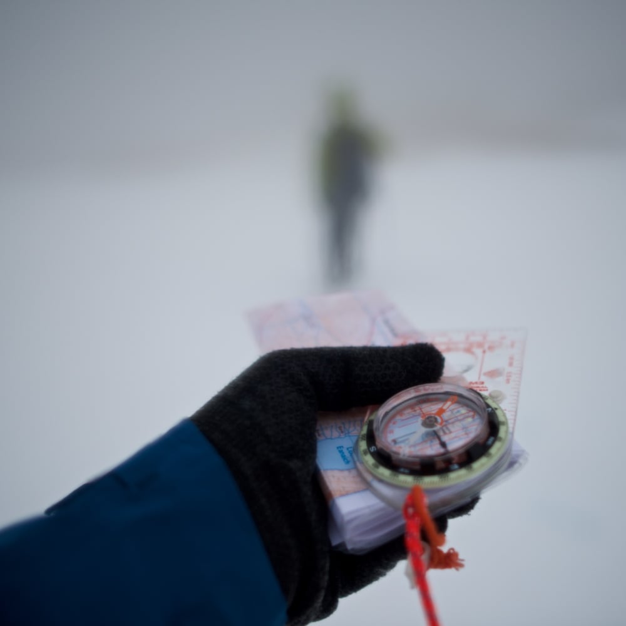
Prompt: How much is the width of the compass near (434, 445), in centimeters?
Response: It measures about 6.1 centimeters.

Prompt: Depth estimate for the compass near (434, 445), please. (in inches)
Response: Roughly 14.0 inches from the viewpoint.

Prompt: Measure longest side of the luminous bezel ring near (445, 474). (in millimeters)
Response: 56 millimeters, roughly.

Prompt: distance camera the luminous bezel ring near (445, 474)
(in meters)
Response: Close to 0.339 meters.

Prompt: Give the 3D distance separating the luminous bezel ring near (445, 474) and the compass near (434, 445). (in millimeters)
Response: I get 18 millimeters.

